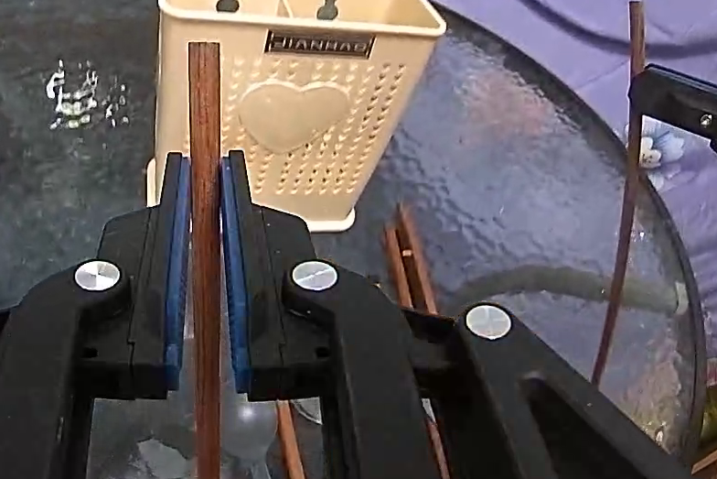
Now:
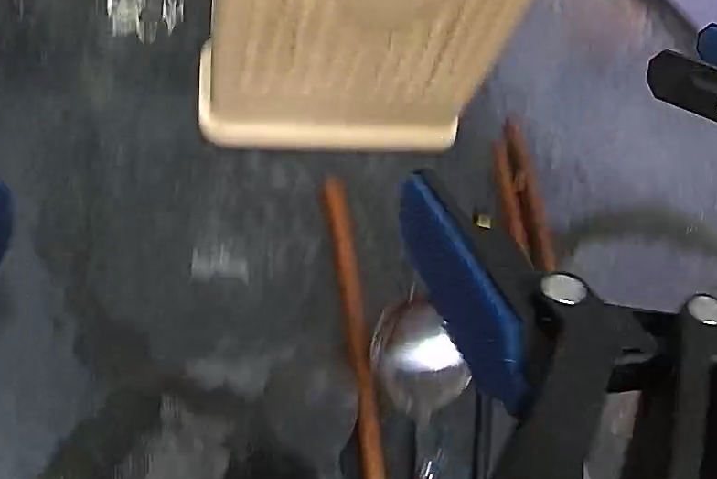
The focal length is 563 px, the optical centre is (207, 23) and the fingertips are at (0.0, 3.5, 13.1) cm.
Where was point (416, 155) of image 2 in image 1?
[321, 236]
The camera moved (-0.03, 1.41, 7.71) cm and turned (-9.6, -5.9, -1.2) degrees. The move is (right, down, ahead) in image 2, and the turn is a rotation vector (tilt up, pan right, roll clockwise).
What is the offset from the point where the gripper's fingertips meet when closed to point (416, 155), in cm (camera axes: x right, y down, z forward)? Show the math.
Match in image 1: (321, 236)
Lens distortion: too large to triangulate
Estimated depth: about 26.4 cm
Right of the camera: about 10.5 cm
Down from the camera: about 6.6 cm
From the fingertips = (right, down, depth) - fingertips = (10.5, 6.6, 26.4) - (0.0, 3.5, 13.1) = (10.5, 3.1, 13.3) cm
Would closing now pinch that exact spot? no
